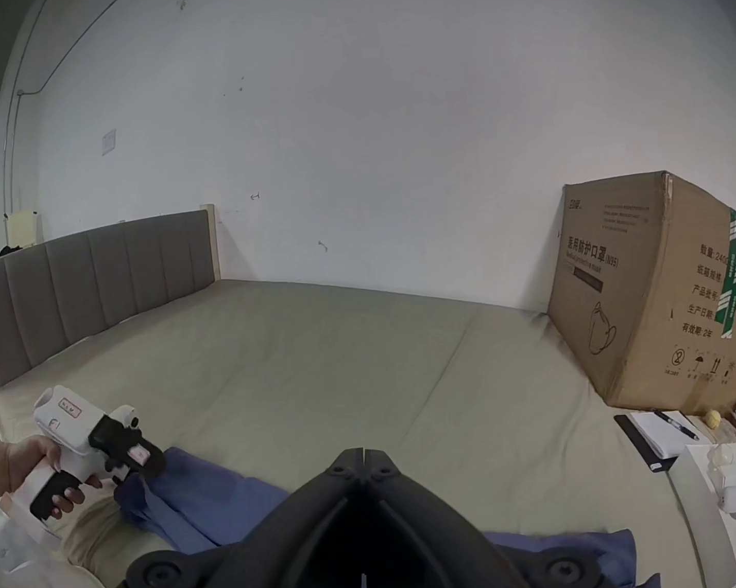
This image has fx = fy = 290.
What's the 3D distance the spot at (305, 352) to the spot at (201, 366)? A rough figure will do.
24 centimetres
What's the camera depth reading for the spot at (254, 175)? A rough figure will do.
119 centimetres
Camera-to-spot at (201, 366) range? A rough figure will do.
57 centimetres
